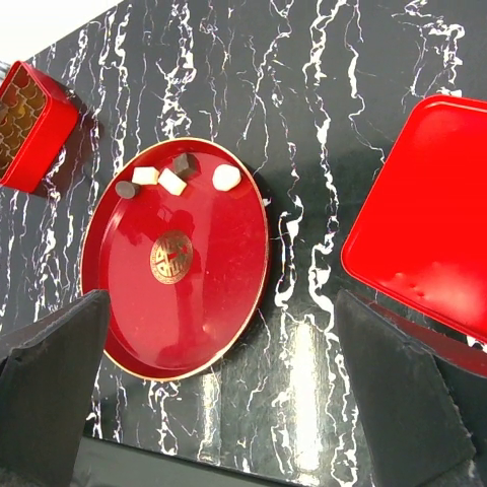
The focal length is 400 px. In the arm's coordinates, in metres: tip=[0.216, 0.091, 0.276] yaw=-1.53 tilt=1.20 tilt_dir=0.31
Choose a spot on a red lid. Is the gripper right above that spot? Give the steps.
Red lid: at (447, 237)
Spot straight below the gripper: (382, 327)
Error right in the image ≈ 0.062 m
Error up in the image ≈ 0.075 m
Image right, in the arm's axes = (cos(yaw), sin(yaw)) = (cos(-1.53), sin(-1.53)) = (0.041, -0.999)
Image up, in the arm's axes = (-sin(yaw), cos(yaw)) = (0.999, 0.041)
Move = error right × image right + error up × image up = 0.062 × (0.041, -0.999) + 0.075 × (0.999, 0.041) = (0.077, -0.059) m
Goal = tip + move = (0.216, 0.091) + (0.077, -0.059) = (0.293, 0.032) m
Distance to move = √(0.077² + (-0.059)²) = 0.097 m
Lined up (within 0.02 m)? 0.097 ≥ 0.02, so no
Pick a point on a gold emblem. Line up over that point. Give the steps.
Gold emblem: at (170, 261)
Spot straight below the gripper: (382, 327)
Error right in the image ≈ -0.250 m
Error up in the image ≈ 0.090 m
Image right, in the arm's axes = (cos(yaw), sin(yaw)) = (cos(-1.53), sin(-1.53)) = (0.041, -0.999)
Image up, in the arm's axes = (-sin(yaw), cos(yaw)) = (0.999, 0.041)
Move = error right × image right + error up × image up = -0.250 × (0.041, -0.999) + 0.090 × (0.999, 0.041) = (0.080, 0.253) m
Goal = tip + move = (0.216, 0.091) + (0.080, 0.253) = (0.296, 0.344) m
Distance to move = √(0.080² + 0.253²) = 0.265 m
Lined up to begin with (within 0.02 m)? 0.265 ≥ 0.02, so no
